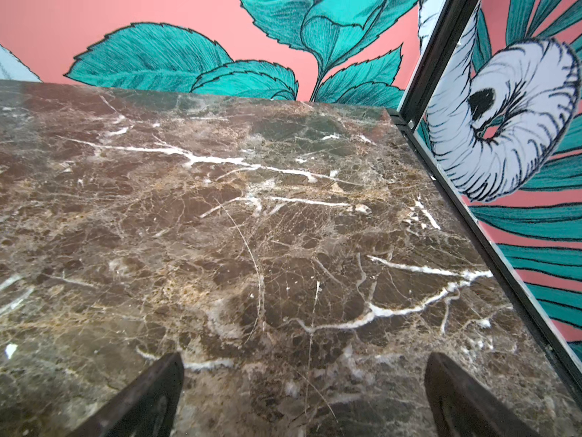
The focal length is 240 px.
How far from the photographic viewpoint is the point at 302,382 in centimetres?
15.1

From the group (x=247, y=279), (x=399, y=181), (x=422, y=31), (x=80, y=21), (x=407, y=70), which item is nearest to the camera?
(x=247, y=279)

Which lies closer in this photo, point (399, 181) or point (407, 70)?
point (399, 181)

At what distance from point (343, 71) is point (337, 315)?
37.3 centimetres

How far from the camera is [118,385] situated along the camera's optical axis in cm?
14.3

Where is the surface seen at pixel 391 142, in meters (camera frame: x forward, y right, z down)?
(0.340, 0.142, -0.099)

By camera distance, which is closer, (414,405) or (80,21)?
(414,405)

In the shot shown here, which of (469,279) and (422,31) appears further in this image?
(422,31)

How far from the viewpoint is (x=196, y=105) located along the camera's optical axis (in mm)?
346

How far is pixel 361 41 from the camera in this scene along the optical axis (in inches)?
14.91

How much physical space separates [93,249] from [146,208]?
0.160 ft

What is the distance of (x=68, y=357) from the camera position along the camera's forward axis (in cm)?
15.0

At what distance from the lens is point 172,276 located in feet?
0.619

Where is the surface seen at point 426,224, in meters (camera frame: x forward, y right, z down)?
(0.247, 0.141, 0.007)

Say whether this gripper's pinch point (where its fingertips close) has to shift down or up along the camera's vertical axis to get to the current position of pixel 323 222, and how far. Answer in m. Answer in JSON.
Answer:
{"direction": "up", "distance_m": 0.049}

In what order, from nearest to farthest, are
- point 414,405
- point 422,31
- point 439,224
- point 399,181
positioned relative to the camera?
point 414,405
point 439,224
point 399,181
point 422,31

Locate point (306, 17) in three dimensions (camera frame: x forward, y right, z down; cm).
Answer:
(35.4, 2.3, -26.5)

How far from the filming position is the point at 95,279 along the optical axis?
182 millimetres

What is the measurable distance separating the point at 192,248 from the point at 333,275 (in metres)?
0.118

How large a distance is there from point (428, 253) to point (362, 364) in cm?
12.0

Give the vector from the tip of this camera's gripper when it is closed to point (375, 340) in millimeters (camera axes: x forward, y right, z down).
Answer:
(78, 58, 28)

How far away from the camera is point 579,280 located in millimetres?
217

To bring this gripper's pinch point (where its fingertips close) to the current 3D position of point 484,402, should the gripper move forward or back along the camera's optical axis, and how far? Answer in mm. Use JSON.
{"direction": "back", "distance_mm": 30}

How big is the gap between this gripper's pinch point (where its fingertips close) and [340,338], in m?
0.087

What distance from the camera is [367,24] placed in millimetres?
365

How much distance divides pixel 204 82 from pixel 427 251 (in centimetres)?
39.1

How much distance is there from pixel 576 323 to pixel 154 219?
40.3cm
